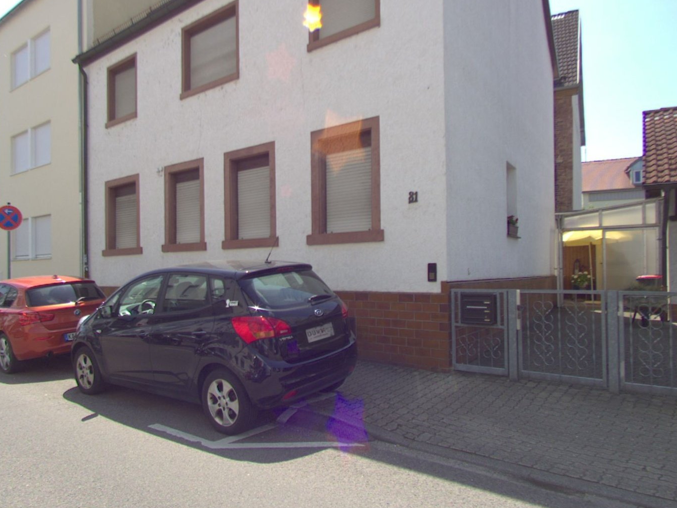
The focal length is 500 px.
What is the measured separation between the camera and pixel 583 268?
17.7 meters

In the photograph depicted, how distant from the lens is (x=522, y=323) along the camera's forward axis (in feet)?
21.0

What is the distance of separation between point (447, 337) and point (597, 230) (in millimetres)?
10322

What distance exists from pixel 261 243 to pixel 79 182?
7.08m

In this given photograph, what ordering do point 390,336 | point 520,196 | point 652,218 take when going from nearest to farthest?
point 390,336
point 520,196
point 652,218

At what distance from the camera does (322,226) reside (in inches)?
326

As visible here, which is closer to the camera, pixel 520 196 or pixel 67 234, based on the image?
pixel 520 196

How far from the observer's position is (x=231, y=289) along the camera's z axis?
5.11 metres

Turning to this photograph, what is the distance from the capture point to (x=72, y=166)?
1317 centimetres

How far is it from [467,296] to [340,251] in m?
2.12

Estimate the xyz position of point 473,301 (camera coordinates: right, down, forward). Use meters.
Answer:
(1.74, 0.61, 6.74)

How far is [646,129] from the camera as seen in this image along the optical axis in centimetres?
1351

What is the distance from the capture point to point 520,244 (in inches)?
436

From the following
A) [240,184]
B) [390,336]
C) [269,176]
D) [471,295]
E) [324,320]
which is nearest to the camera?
[324,320]

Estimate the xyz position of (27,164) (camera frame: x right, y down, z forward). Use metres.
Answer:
(-9.80, -2.77, 14.81)

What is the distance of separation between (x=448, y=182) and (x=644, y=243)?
11.9 m

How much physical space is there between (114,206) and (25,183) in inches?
207

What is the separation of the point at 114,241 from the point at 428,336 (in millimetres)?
8553

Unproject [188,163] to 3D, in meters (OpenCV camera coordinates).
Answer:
(-3.11, -1.83, 10.08)

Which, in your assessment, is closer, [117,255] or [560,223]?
[117,255]

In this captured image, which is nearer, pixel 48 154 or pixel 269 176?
pixel 269 176

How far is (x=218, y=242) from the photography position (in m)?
9.57

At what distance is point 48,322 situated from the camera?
712 cm
